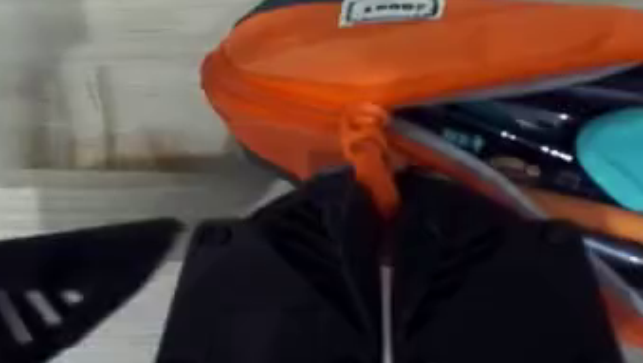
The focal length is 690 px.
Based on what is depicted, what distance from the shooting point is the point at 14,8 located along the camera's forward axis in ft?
1.01

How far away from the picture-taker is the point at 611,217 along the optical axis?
8.85 inches

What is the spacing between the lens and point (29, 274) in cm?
18.0

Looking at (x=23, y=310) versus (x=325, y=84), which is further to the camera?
(x=325, y=84)

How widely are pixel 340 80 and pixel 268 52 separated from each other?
28 mm

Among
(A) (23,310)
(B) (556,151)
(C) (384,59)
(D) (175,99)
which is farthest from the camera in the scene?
(D) (175,99)

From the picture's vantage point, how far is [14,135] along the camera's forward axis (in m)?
0.32

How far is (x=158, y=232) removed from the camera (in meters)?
0.19

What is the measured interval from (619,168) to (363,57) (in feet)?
0.35

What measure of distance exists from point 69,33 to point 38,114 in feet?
0.13

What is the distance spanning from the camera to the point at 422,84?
0.19 m

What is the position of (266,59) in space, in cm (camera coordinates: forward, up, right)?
(21.1, 3.7, -1.6)

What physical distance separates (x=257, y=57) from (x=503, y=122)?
3.82 inches

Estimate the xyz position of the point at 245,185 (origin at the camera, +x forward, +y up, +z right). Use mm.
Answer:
(304, -1, -32)

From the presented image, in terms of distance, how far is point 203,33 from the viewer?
297 mm

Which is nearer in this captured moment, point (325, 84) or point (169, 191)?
point (325, 84)

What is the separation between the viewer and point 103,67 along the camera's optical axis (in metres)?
0.31

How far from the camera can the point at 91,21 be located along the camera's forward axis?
0.30m

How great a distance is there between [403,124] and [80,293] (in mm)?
96

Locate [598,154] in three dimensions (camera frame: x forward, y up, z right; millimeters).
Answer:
(241, 9, 99)

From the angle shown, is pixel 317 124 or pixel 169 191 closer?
pixel 317 124

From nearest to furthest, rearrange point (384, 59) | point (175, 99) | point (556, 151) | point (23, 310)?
point (23, 310) → point (384, 59) → point (556, 151) → point (175, 99)

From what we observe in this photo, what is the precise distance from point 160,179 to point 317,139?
125 millimetres
